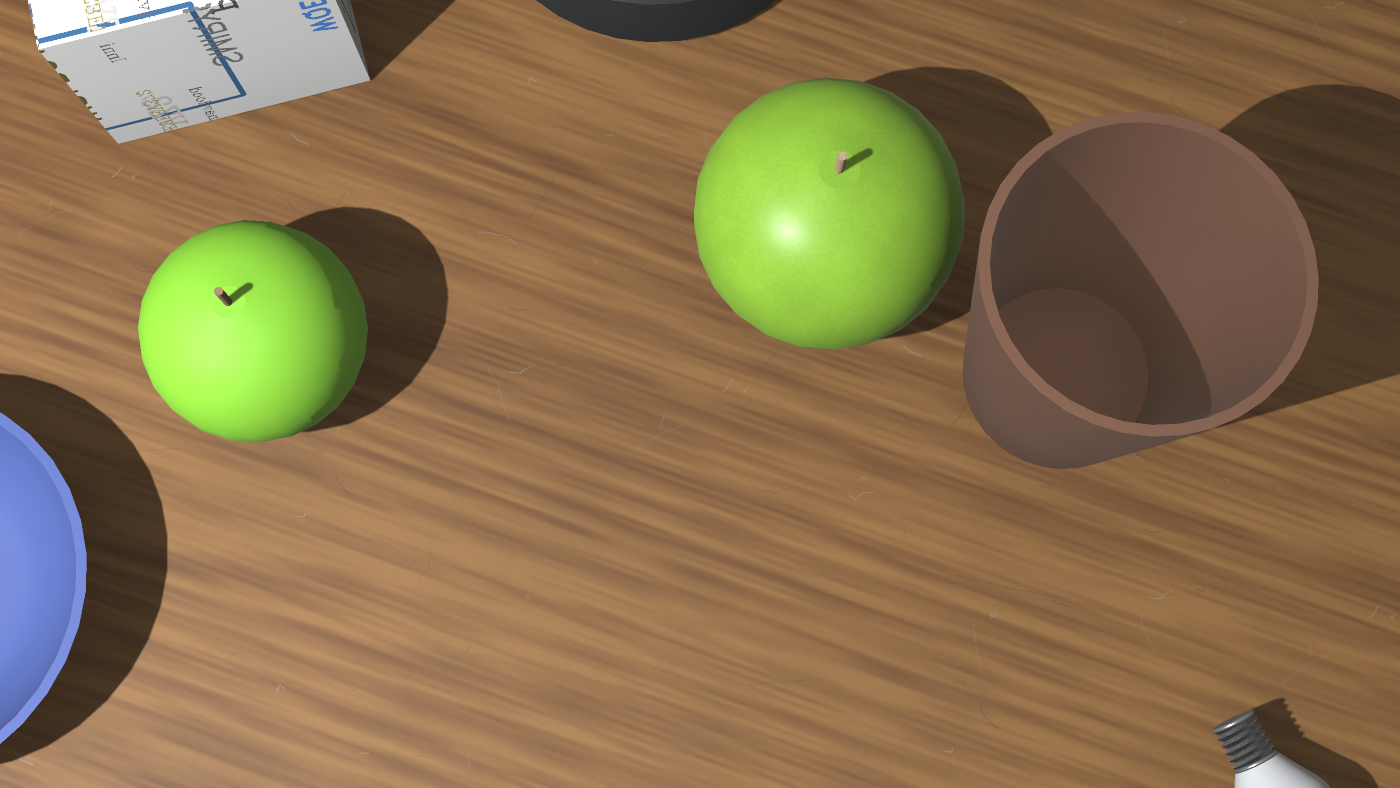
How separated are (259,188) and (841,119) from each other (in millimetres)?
198

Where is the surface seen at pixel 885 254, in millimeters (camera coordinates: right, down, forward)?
(52, -39, 477)

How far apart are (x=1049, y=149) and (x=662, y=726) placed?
0.206 m

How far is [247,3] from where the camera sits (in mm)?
493

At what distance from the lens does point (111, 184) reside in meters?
0.552

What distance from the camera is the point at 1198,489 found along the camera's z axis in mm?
531

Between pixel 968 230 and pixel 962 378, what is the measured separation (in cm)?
5.0

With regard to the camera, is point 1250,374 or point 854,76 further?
point 854,76

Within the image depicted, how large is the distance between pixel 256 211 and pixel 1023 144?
0.252 meters

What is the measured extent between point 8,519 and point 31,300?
0.072 m

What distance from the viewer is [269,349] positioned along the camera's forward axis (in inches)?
18.89

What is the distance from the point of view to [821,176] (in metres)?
0.475

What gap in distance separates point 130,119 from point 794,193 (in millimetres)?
221

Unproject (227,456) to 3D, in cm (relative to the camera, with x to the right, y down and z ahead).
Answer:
(-14.8, 2.0, 53.1)

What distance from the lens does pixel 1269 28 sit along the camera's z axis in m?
0.569

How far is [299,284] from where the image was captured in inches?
19.13

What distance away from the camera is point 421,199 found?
552 mm

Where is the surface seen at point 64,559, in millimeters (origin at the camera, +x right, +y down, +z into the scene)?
(-190, 49, 505)

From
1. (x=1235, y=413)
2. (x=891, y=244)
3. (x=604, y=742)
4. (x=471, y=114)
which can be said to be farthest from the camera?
(x=471, y=114)

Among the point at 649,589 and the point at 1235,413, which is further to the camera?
the point at 649,589

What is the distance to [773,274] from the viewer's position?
18.97 inches

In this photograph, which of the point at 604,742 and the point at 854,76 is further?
the point at 854,76

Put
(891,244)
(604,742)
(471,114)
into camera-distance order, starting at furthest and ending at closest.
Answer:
(471,114) > (604,742) > (891,244)
